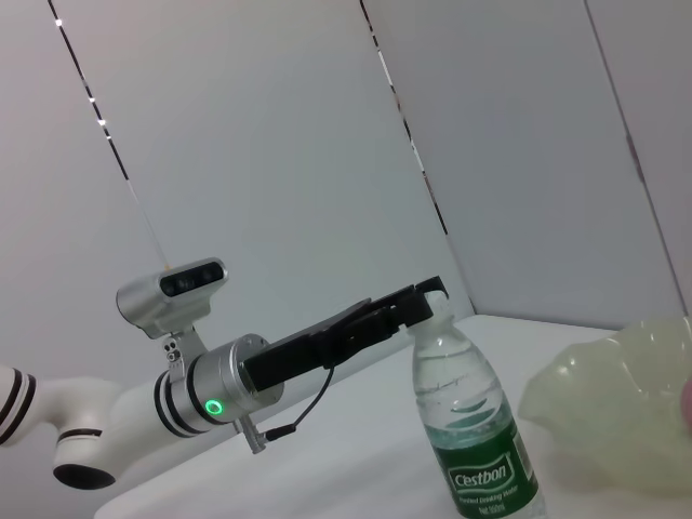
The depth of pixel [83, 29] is 33.1 in.
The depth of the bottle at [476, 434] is 16.9 in.
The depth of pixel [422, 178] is 39.7 in.
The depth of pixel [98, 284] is 33.8 in.
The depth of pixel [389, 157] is 38.9 in.
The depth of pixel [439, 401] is 17.4 in.
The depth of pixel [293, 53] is 36.7 in.
